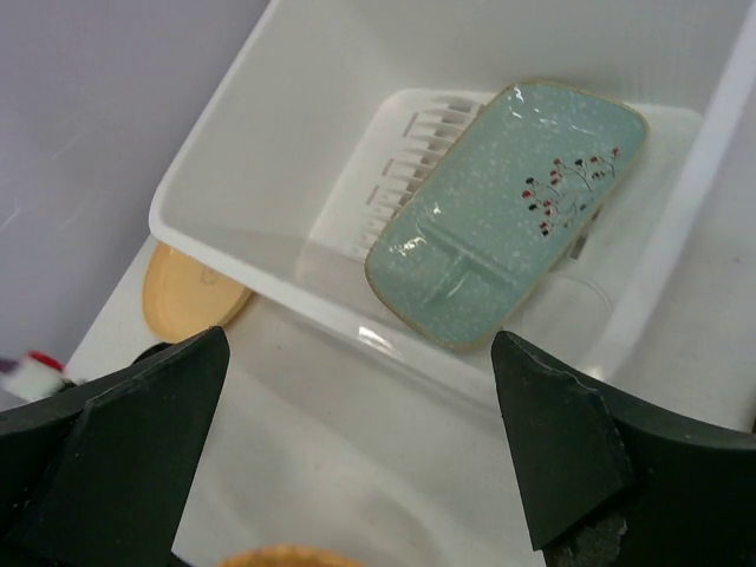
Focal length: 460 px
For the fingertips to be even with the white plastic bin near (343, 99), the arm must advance 34.6 cm.
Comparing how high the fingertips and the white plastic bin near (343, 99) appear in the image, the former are lower.
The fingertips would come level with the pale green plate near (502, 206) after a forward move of 19.8 cm.
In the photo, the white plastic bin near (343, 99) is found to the left of the gripper.
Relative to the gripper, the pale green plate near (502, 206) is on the right.
